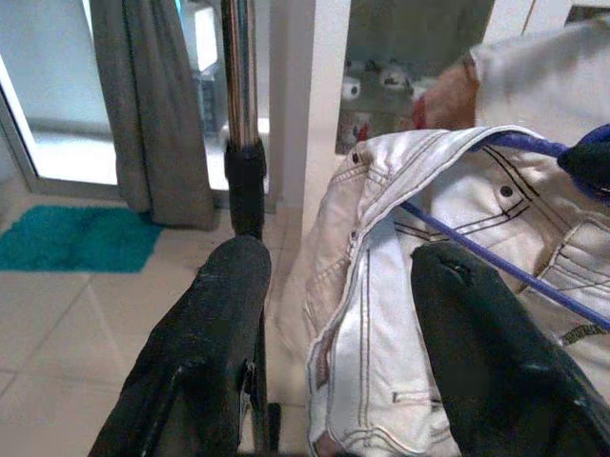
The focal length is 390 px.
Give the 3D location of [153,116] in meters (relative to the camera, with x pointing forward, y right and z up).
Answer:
(1.012, -0.410, 0.291)

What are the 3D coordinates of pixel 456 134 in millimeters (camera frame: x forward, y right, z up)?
(251, 96, 60)

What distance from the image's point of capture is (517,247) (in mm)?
259

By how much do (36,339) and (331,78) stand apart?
36.41 inches

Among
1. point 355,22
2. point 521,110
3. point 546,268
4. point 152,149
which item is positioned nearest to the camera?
point 546,268

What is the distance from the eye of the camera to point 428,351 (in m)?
0.09

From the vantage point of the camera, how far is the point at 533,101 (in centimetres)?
33.3

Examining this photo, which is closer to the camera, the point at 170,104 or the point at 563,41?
the point at 563,41

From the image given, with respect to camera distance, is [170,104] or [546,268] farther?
[170,104]

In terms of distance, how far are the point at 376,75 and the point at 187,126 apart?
52.2 centimetres

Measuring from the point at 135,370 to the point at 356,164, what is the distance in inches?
10.30

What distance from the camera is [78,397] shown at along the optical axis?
33.19 inches

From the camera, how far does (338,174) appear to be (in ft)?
1.05

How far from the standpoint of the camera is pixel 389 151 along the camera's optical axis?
0.918 feet

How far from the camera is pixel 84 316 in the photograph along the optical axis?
0.99m

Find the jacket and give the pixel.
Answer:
(383,328)

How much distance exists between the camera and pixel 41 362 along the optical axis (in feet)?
2.93

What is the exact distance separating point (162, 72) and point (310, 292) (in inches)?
33.21
